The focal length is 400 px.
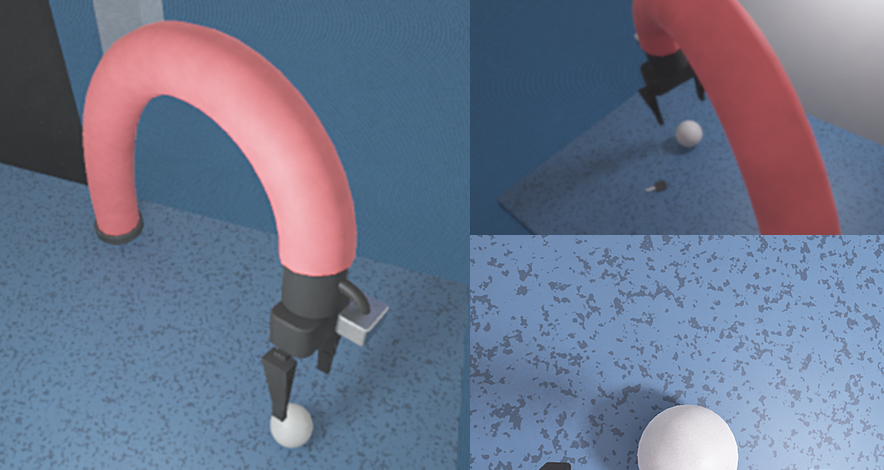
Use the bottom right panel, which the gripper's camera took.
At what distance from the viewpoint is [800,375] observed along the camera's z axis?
0.894ft

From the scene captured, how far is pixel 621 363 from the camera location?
0.832ft

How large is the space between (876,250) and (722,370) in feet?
0.493

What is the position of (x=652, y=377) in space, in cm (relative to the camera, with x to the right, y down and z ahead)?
(-1.6, 1.6, 25.6)

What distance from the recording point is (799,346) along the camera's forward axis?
27.5cm

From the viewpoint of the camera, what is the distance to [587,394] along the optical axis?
24.8cm

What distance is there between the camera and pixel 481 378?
9.41 inches

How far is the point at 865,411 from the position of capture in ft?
0.911

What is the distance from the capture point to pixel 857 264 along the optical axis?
28.9cm

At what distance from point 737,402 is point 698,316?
6.3 cm

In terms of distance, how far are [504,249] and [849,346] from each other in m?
0.241

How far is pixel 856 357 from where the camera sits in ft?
0.922

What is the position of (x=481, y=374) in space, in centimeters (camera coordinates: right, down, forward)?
(-11.6, 1.3, 23.9)

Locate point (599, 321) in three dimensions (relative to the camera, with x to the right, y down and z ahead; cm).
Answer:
(-5.0, -2.0, 25.4)

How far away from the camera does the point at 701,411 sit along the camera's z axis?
8.51 inches
